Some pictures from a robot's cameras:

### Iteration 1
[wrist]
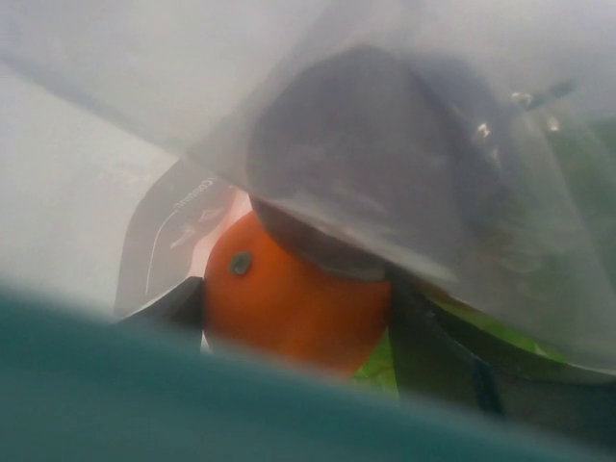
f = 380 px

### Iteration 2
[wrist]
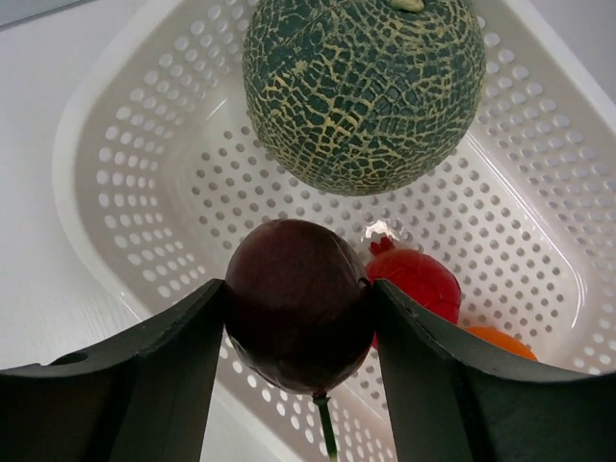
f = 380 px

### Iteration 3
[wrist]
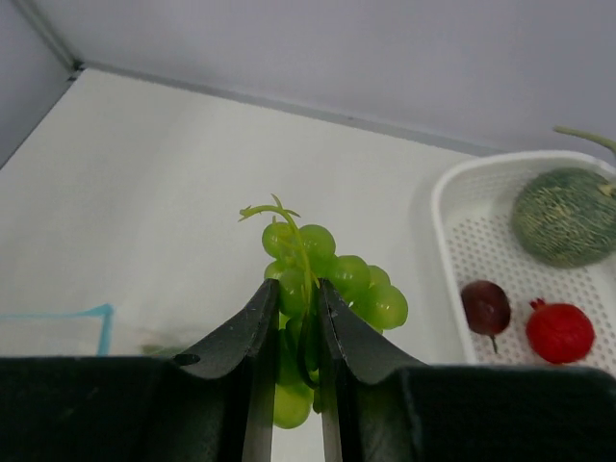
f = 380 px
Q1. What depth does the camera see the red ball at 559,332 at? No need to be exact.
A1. About 402 millimetres.

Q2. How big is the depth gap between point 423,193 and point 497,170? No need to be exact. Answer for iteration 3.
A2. About 77 millimetres.

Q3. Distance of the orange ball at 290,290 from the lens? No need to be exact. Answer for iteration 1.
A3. About 114 millimetres.

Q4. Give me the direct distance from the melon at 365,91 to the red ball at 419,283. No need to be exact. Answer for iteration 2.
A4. About 116 millimetres.

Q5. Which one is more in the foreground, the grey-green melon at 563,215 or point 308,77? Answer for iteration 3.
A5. The grey-green melon at 563,215.

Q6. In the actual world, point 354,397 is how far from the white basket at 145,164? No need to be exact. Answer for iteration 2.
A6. About 216 millimetres.

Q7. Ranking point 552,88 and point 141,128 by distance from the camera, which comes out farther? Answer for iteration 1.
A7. Point 141,128.

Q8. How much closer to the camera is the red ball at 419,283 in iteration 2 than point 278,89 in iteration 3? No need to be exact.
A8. 452 millimetres.

